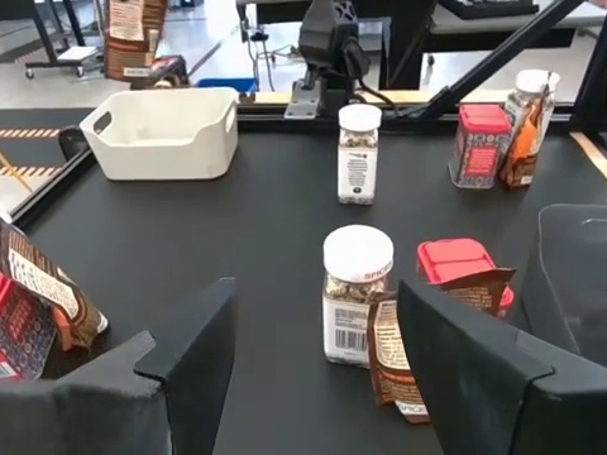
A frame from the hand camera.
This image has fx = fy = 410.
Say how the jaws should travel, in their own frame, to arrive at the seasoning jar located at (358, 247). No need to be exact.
right by 2 inches, down by 2 inches and forward by 6 inches
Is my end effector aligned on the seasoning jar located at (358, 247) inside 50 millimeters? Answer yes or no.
no
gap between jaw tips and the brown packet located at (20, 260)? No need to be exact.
~11 inches
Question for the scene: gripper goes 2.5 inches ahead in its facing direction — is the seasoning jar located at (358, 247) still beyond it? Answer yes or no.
yes
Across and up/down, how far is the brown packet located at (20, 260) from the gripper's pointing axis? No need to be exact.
left by 8 inches and down by 3 inches
